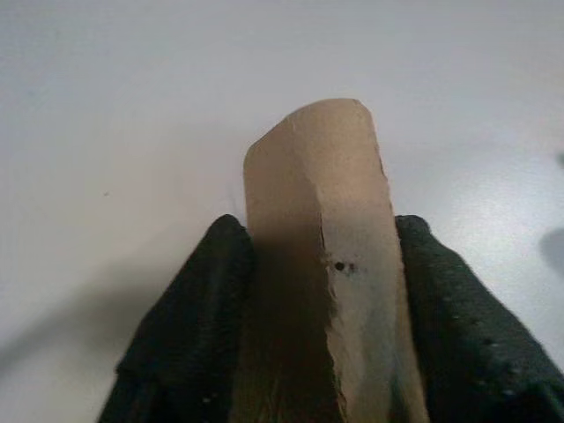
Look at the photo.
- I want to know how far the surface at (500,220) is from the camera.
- I'd say 12 centimetres.
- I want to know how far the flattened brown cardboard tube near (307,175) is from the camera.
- I'd say 9 centimetres.
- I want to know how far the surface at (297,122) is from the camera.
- I'd say 9 centimetres.
